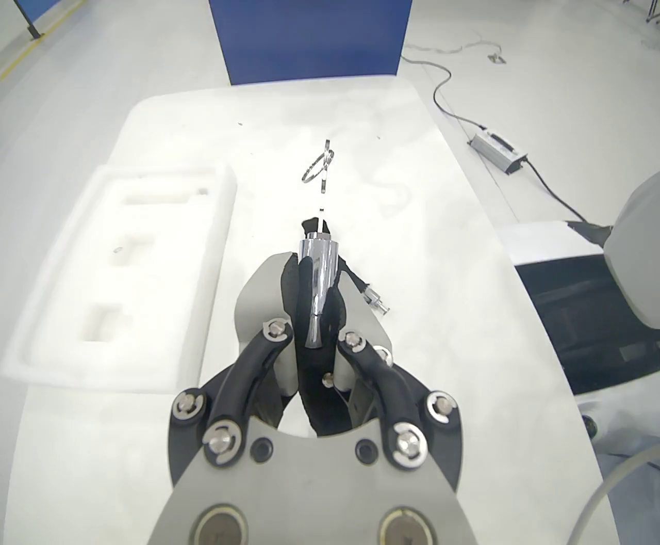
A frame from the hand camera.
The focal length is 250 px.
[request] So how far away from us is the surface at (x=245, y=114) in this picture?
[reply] 1.5ft
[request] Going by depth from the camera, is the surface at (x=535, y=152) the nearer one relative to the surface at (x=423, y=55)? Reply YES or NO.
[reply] YES
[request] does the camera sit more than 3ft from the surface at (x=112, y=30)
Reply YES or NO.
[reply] YES
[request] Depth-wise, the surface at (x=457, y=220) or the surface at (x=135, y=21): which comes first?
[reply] the surface at (x=457, y=220)
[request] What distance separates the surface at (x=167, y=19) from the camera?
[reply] 7.5ft
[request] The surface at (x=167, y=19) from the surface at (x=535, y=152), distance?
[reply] 11.5ft
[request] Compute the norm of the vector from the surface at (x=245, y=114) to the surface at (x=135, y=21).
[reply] 11.5ft
